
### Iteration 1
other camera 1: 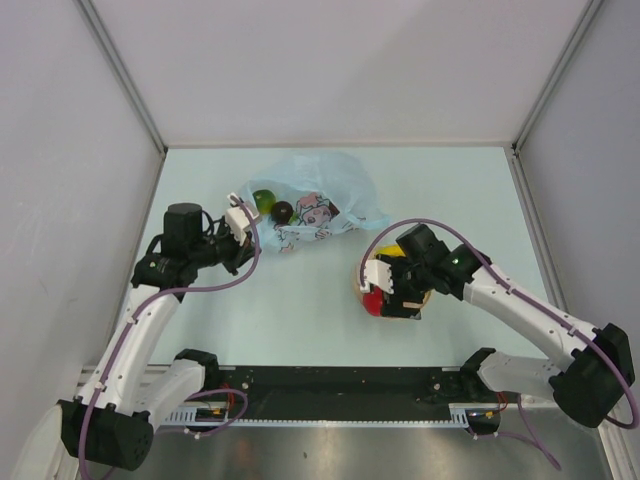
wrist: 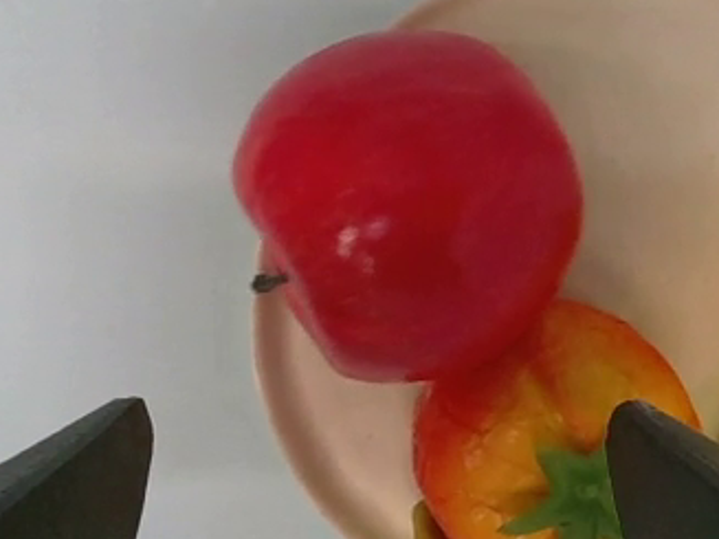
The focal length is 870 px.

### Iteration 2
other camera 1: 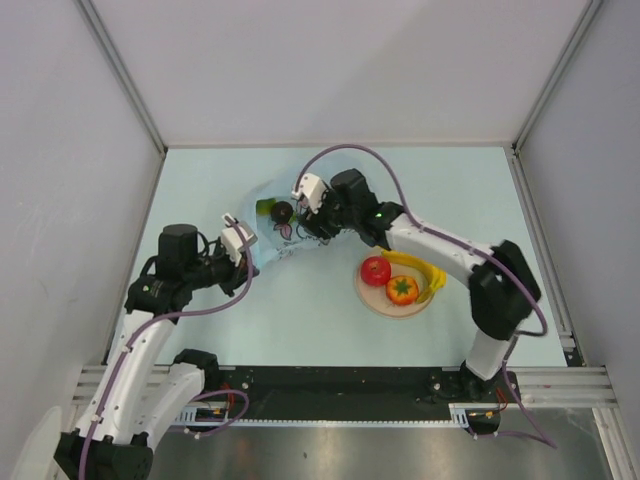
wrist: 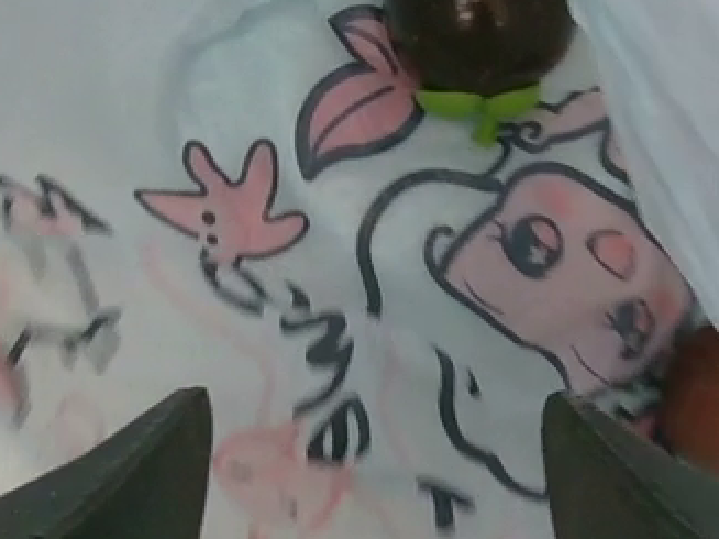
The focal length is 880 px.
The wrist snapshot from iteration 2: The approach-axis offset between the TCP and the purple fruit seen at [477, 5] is nineteen centimetres.
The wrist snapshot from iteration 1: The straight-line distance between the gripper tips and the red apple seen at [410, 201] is five centimetres.
